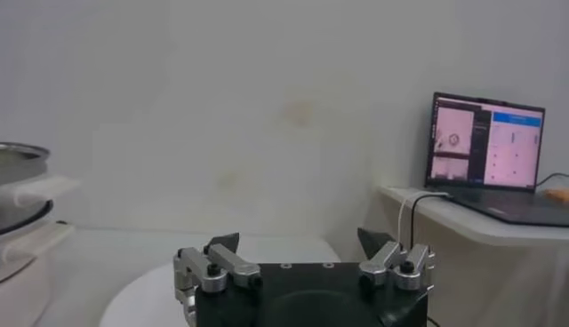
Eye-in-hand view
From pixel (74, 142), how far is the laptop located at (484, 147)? 1036 millimeters
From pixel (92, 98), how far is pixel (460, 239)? 1029 millimeters
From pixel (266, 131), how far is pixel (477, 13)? 655 millimeters
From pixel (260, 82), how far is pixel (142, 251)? 465 millimeters
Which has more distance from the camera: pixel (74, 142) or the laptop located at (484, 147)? the laptop located at (484, 147)
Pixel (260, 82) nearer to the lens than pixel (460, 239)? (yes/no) yes
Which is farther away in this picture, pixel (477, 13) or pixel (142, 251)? pixel (477, 13)
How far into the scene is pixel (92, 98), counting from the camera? 668 millimeters
